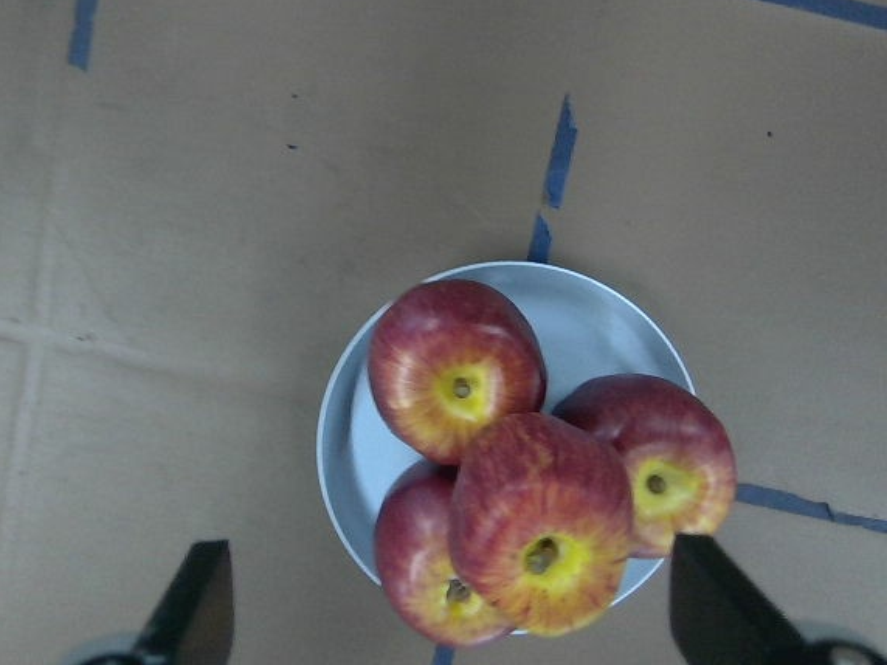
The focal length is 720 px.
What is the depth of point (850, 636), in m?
0.364
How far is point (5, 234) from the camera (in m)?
0.350
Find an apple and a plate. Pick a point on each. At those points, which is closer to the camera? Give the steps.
Apple: pixel (455, 358), depth: about 28.0 cm
Plate: pixel (593, 332), depth: about 34.1 cm
Compare the depths: 28.0 < 34.1
Answer: apple
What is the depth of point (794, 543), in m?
0.359
